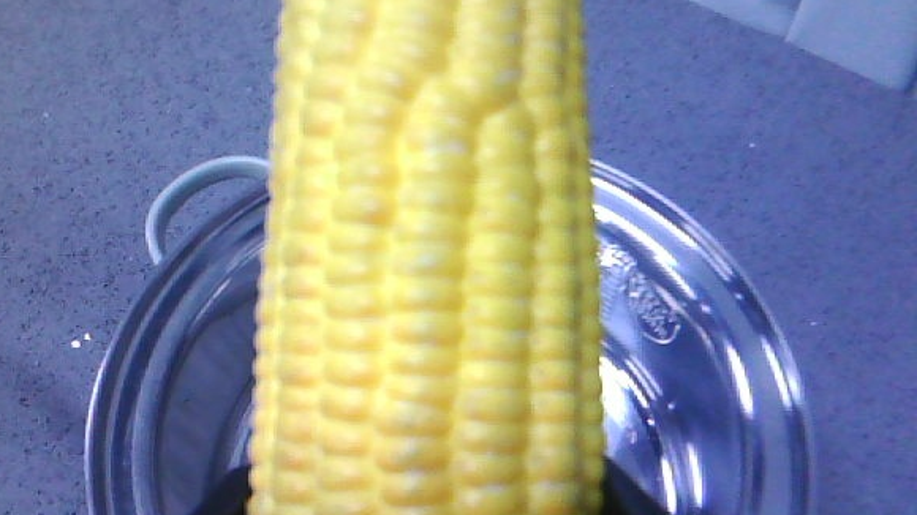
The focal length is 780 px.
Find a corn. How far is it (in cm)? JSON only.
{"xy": [427, 451], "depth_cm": 8.2}
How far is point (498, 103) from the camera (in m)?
0.088
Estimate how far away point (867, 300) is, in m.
0.430
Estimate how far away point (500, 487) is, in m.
0.084
